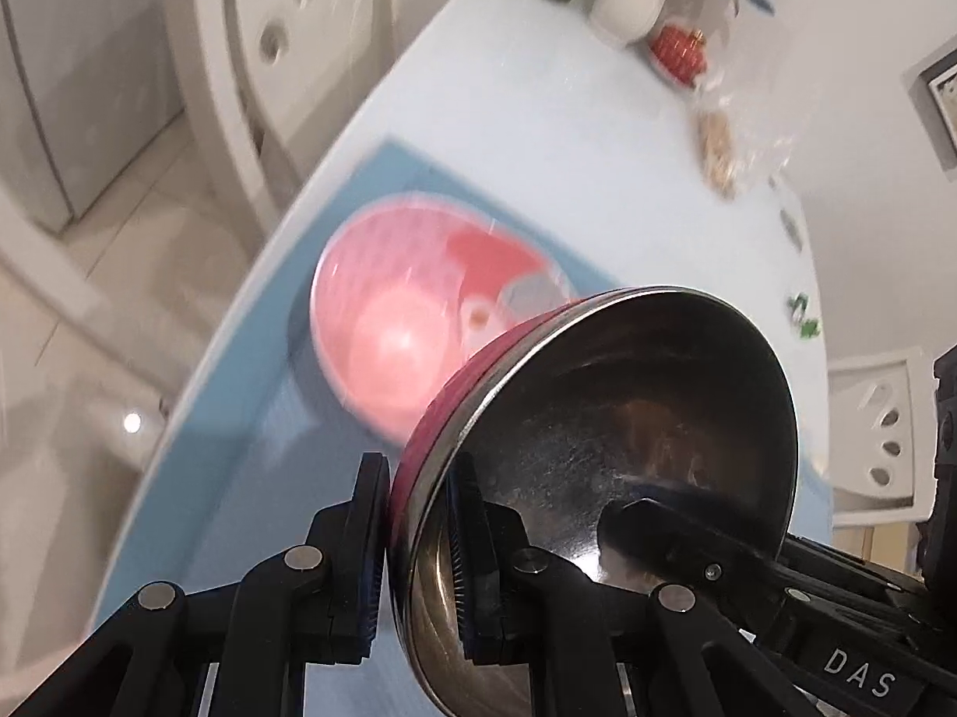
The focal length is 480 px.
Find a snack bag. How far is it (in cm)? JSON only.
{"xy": [720, 145], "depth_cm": 51.9}
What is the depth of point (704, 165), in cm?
52.8
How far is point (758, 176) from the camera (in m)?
0.53
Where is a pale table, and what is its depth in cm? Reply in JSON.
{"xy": [545, 106], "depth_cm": 43.4}
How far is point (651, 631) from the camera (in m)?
0.06
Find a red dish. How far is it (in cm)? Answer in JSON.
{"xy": [681, 47], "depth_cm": 52.8}
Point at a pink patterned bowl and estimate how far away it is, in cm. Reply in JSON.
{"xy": [413, 324], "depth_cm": 29.2}
